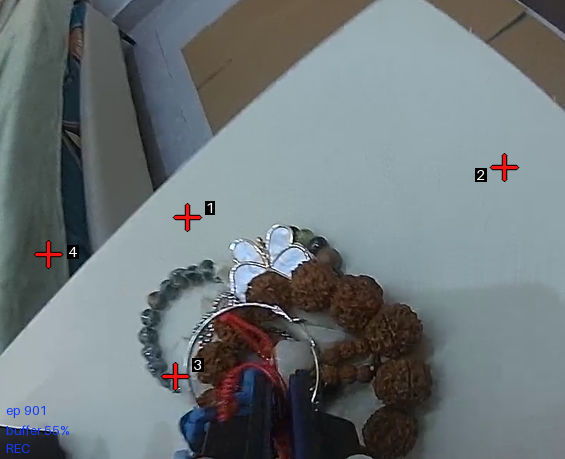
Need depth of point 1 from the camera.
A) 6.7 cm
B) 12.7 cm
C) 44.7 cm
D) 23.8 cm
D
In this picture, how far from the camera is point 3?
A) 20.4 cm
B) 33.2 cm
A
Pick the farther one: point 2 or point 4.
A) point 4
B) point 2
A
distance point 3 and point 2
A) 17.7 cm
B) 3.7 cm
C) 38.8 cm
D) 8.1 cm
A
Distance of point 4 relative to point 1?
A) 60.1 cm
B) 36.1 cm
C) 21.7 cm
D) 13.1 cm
B
